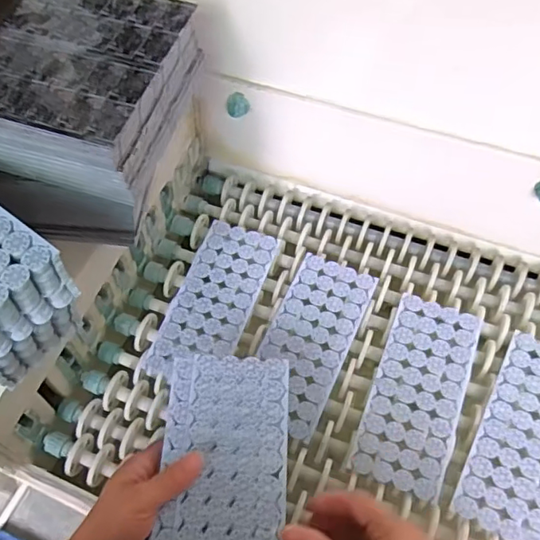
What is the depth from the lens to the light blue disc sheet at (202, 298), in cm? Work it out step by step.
Opposite edges: (241, 227), (165, 375)
True span across the line of sight ≈ 17.9 cm
Span in the image = √((241 − 165)² + (375 − 227)²) = 166 px
Focal length ≈ 560 px
Distance from the camera = focal length × true span ÷ span in the image = 560 × 17.9 ÷ 166 = 60.4 cm
